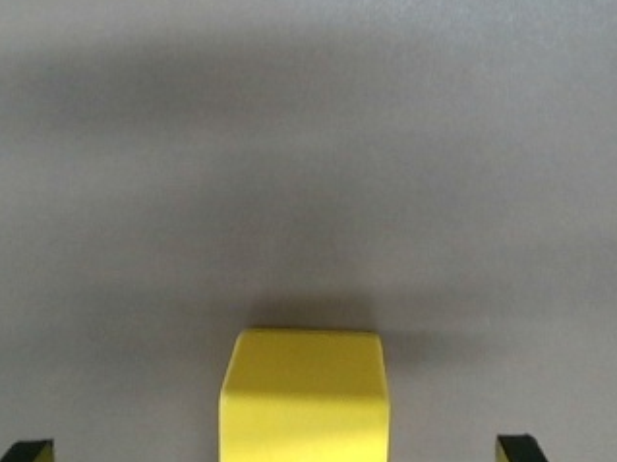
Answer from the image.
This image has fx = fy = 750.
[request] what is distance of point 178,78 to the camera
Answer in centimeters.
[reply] Roughly 23.6 centimetres.
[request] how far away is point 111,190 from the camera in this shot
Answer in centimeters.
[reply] Around 24.7 centimetres.
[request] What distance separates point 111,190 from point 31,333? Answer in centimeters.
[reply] About 6.0 centimetres.
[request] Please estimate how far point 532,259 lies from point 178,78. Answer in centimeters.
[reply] It comes to 13.0 centimetres.
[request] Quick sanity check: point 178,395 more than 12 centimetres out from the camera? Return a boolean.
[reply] True
